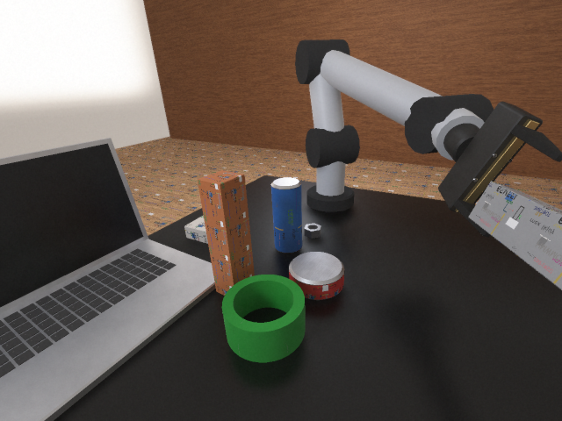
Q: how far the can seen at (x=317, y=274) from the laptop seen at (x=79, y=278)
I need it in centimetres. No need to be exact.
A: 39
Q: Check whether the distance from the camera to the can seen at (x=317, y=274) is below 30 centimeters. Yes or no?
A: No.
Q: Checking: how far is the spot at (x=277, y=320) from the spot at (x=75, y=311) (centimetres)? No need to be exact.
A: 30
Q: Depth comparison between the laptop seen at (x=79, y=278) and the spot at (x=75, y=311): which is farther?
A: laptop seen at (x=79, y=278)
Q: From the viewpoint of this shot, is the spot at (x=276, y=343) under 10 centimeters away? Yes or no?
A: No.
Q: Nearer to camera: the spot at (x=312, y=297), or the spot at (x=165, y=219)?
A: spot at (x=312, y=297)
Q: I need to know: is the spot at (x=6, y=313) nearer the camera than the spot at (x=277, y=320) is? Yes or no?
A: No.
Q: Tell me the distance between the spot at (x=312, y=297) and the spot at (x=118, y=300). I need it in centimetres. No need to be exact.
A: 28
